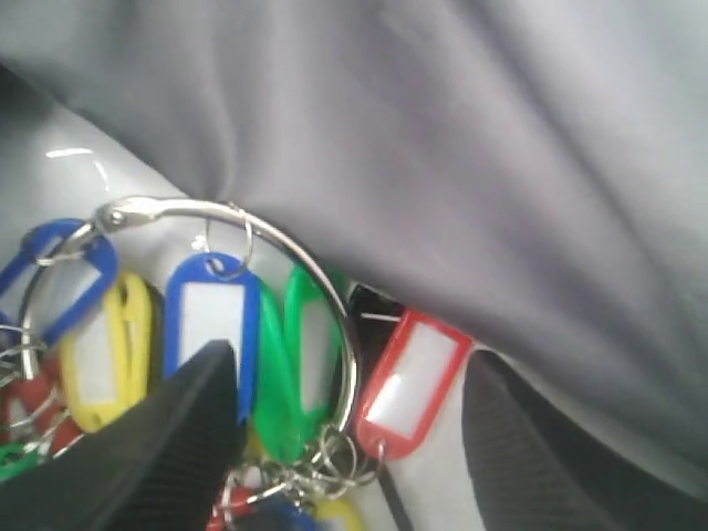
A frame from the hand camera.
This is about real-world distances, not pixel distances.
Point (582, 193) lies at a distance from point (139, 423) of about 10 centimetres.
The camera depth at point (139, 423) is 8 centimetres.
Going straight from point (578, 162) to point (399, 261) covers 4 centimetres.
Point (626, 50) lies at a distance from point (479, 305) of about 6 centimetres.
